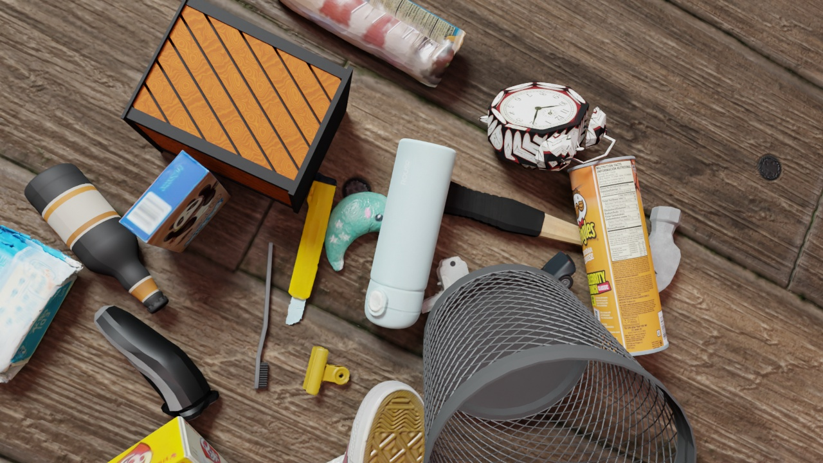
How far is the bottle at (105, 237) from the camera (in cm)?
63.3
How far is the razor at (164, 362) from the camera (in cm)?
63.6
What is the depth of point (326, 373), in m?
0.650
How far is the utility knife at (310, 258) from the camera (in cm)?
67.7
